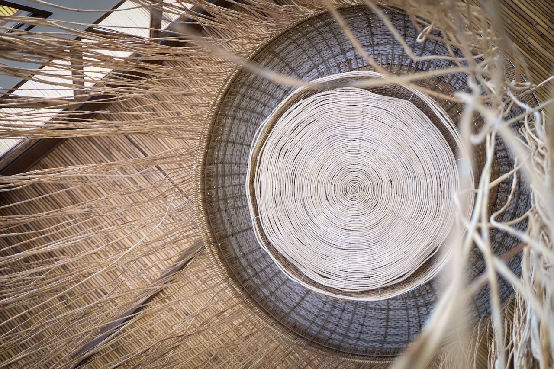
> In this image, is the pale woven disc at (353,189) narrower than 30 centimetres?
No.
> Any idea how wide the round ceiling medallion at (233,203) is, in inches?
About 45.4 inches.
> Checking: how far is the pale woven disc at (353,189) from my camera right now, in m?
About 1.743 metres.
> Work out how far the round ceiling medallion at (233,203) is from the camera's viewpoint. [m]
About 1.805 metres.
